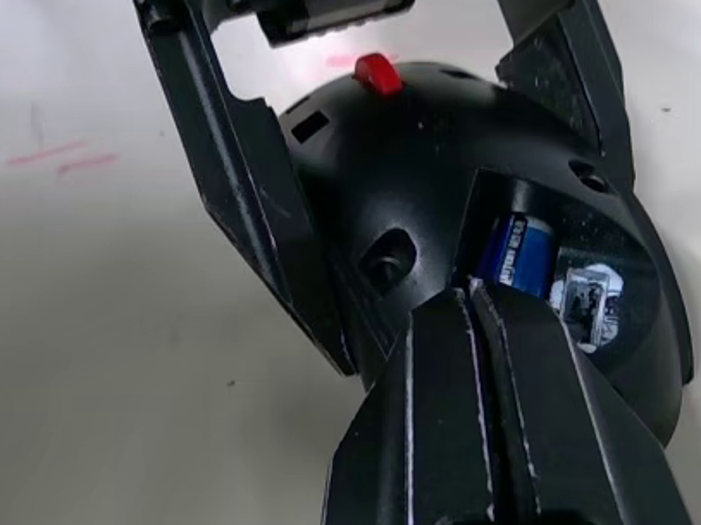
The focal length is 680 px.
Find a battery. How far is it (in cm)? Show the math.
Pixel: (519, 252)
Edges: (488, 242), (552, 261)
Apparent size = sqrt((552 - 488)**2 + (261 - 242)**2) = 67 px
Physical size ~ 1.1 cm
Depth = focal length * physical size / apparent size = 680 * 1.1 / 67 = 11.2 cm
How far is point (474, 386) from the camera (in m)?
0.07
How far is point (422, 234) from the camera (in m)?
0.11
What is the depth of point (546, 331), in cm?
7.6
